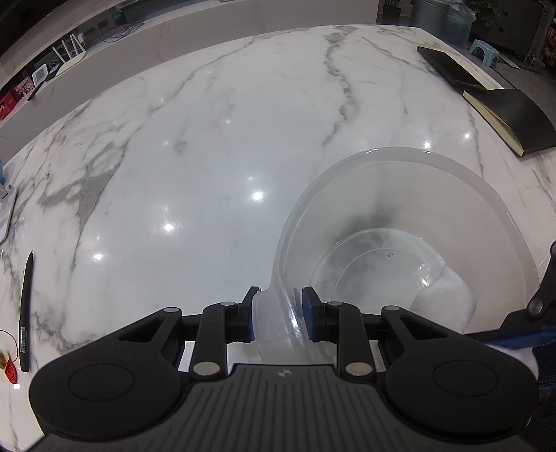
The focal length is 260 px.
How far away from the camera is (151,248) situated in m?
0.201

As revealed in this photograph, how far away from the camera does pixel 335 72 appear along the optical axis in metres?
0.310

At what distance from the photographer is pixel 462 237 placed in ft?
0.548

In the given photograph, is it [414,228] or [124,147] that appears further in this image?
[124,147]

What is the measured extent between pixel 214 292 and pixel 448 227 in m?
0.185

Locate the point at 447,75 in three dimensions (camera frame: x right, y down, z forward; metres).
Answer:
(0.266, -0.250, 0.299)

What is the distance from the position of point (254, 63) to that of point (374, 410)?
1.354 ft

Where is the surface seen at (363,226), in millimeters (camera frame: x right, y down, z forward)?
(62, -3, 195)

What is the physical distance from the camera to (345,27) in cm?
40.9

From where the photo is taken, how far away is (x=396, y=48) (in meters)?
0.362

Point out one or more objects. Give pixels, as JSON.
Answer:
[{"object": "black pen", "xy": [25, 313]}]

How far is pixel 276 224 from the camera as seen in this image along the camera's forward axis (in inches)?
8.11

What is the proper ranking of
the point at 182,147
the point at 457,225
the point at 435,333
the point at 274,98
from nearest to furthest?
the point at 435,333
the point at 457,225
the point at 182,147
the point at 274,98

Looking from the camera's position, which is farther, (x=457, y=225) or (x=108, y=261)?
(x=108, y=261)

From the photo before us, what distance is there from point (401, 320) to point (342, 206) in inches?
3.99

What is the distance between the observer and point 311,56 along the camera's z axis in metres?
0.336

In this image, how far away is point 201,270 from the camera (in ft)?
0.626

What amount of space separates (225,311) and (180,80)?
371 mm
